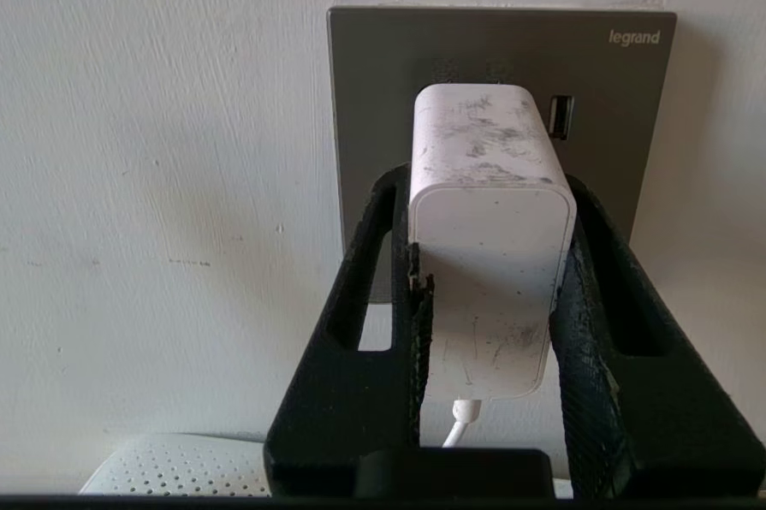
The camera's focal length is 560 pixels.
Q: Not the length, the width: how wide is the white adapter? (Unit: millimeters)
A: ~28 mm
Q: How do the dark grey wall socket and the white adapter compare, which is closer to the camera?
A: the white adapter
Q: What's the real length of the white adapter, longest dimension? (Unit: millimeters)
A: ~73 mm
